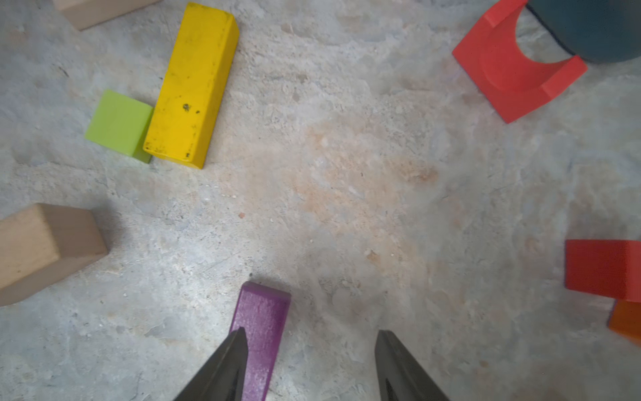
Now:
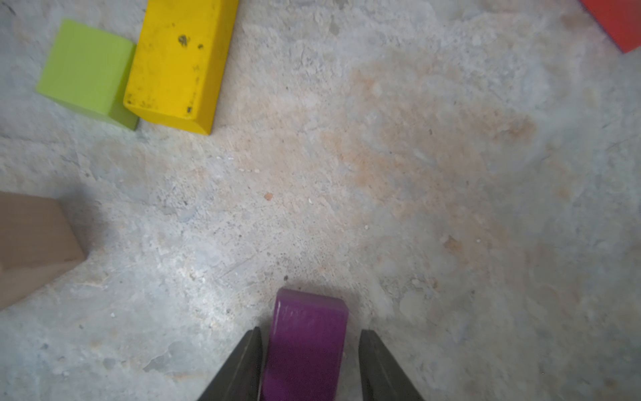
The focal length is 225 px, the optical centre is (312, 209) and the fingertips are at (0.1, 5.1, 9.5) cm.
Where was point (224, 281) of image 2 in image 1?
[206, 274]
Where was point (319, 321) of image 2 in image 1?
[273, 307]
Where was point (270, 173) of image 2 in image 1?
[243, 199]
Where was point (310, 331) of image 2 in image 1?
[265, 314]
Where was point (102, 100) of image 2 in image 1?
[128, 146]
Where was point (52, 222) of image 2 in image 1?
[87, 226]
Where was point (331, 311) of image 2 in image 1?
[281, 301]
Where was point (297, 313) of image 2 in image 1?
[257, 301]
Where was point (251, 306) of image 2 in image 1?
[224, 294]
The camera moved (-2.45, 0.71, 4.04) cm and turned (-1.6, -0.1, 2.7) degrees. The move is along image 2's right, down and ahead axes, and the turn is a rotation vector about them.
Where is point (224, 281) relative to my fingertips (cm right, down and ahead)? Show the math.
Match in image 1: (206, 274)
Lens distortion: small
Corrected for the turn = (206, 274) rotated by (1.6, 0.1, -2.7) degrees = (210, 272)
Parallax in x = 210 - 224 = -14 px
Pixels from centre = 210 - 312 = -102 px
Depth = (focal length * move right - pixels from centre * move ahead) / parallax = (225 * (-2.45) - (-102) * 4.04) / (-14) = (-551.25 - (-412.08)) / (-14) = -139.17 / (-14) = 9.9 cm
Right of the camera ≈ -3.9 cm
Down from the camera ≈ 3.0 cm
Offset = (right, down, depth) - fingertips = (-3.9, 3.0, 9.9) - (0.1, 5.1, 9.5) = (-4.0, -2.1, 0.4) cm
Would closing now pinch that exact spot? maybe
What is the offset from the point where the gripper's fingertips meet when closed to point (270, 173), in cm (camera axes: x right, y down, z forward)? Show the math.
Match in image 1: (243, 199)
Lens distortion: small
Corrected for the turn = (243, 199) rotated by (1.6, 0.1, -2.7) degrees = (243, 196)
Parallax in x = 243 - 270 = -27 px
Pixels from centre = 243 - 312 = -69 px
Depth = (focal length * move right - pixels from centre * move ahead) / parallax = (225 * (-2.45) - (-69) * 4.04) / (-27) = (-551.25 - (-278.76)) / (-27) = -272.49 / (-27) = 10.1 cm
Right of the camera = (x - centre x) * depth / focal length = (270 - 312) * 10.1 / 225 = -1.9 cm
Down from the camera = (y - centre y) * depth / focal length = (173 - 209) * 10.1 / 225 = -1.6 cm
Offset = (right, down, depth) - fingertips = (-1.9, -1.6, 10.1) - (0.1, 5.1, 9.5) = (-2.0, -6.7, 0.6) cm
Would closing now pinch that exact spot? no
